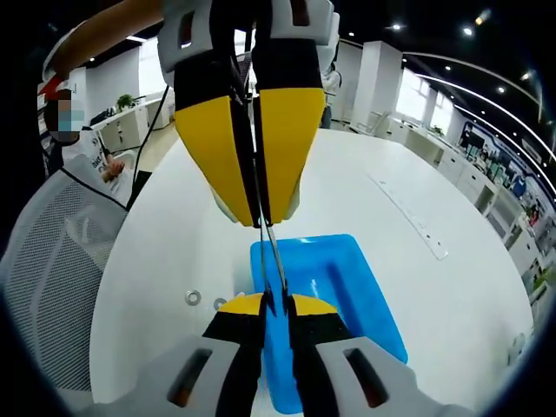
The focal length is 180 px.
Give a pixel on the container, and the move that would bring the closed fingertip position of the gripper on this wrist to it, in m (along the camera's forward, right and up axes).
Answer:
[348,286], offset (0.072, 0.079, -0.027)

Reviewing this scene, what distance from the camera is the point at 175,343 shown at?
13.3 cm

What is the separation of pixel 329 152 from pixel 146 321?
2.001 ft

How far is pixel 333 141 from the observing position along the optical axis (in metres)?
0.670

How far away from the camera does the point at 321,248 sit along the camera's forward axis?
21.0 cm

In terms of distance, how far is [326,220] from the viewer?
12.09 inches

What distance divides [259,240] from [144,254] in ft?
0.576

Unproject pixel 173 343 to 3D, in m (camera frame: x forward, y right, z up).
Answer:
(0.132, -0.112, -0.138)

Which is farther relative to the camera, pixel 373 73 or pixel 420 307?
pixel 373 73

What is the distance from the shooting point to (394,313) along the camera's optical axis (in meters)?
0.179

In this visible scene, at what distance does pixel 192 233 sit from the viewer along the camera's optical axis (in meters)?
0.254

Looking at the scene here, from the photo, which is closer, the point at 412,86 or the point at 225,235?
the point at 225,235

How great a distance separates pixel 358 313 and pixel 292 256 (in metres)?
0.104

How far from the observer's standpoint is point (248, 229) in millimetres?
272

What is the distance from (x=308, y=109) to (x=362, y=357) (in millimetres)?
86

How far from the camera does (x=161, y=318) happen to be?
15.0 cm

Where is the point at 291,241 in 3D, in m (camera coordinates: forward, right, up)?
(0.194, 0.012, -0.031)

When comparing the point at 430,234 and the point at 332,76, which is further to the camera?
the point at 332,76
